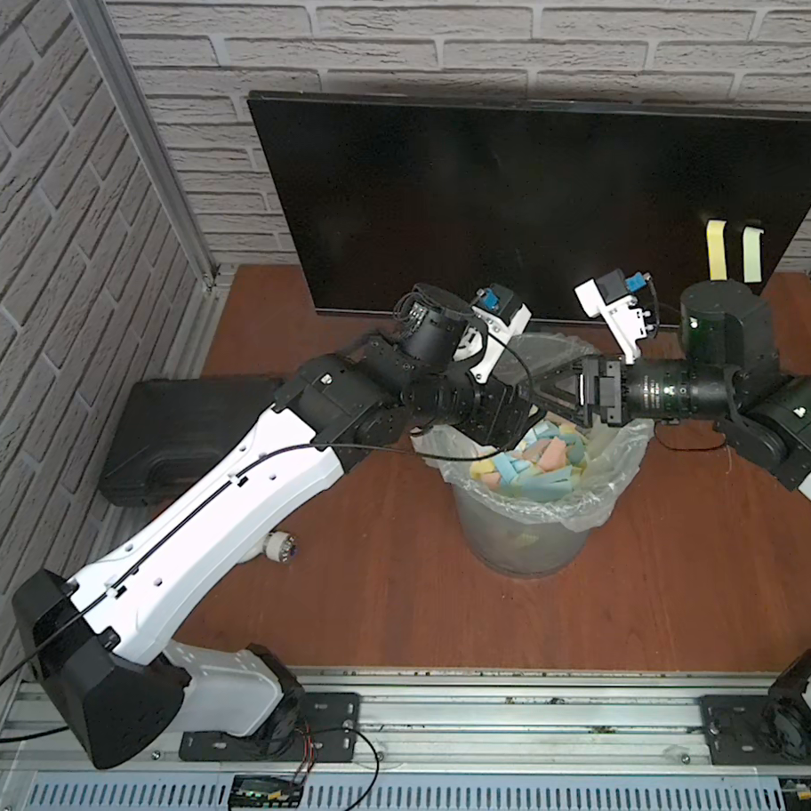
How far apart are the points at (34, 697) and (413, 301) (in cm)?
72.8
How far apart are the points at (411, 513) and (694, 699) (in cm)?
43.4
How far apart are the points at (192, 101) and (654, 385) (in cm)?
83.7
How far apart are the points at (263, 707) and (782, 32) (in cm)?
105.2
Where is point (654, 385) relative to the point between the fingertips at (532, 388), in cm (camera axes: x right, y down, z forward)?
10.4, -0.9, -7.4
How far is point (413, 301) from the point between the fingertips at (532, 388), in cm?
18.4
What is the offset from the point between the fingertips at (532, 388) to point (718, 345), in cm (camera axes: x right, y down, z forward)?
14.4, -4.5, -12.5
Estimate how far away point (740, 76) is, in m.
0.97
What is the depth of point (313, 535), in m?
0.90
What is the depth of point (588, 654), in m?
0.81
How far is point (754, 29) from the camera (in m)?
0.91
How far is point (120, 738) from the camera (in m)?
0.42
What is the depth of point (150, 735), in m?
0.44
